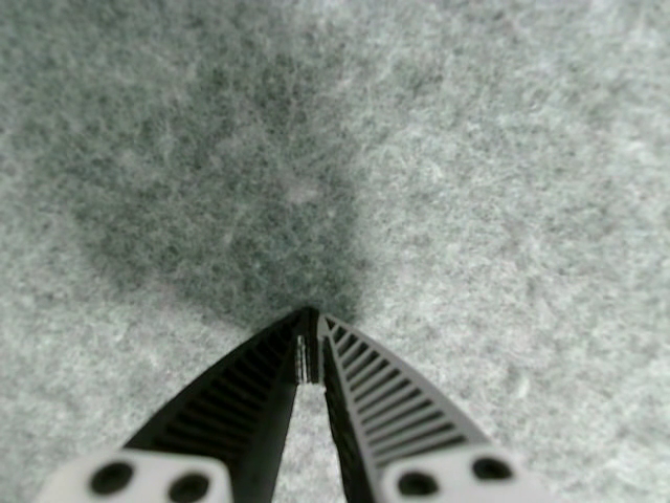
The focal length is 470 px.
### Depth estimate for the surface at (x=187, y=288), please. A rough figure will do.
12 cm

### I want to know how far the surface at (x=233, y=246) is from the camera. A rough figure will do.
11 cm

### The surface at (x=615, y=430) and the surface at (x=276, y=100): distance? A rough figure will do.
12 cm

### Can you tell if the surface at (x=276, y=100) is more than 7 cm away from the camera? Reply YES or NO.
YES

